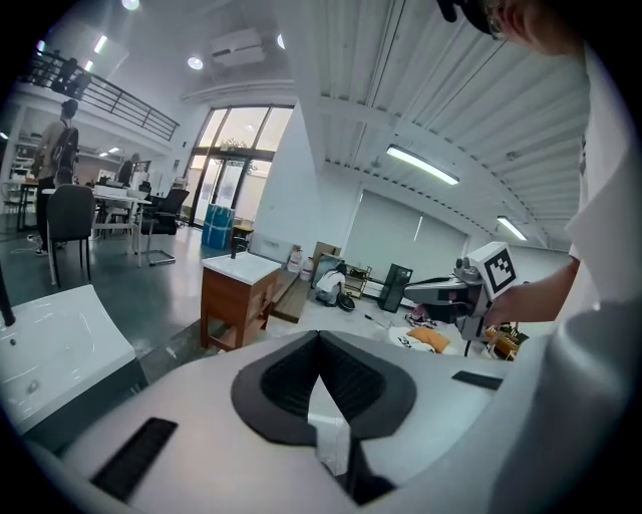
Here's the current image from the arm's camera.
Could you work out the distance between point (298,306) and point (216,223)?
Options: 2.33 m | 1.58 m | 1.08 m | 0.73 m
2.33 m
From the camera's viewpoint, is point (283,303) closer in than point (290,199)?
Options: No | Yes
Yes
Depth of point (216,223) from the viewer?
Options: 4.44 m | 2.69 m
2.69 m
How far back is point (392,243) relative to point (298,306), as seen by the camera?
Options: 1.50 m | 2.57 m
1.50 m
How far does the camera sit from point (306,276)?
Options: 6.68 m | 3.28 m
3.28 m
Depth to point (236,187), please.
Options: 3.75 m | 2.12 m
3.75 m
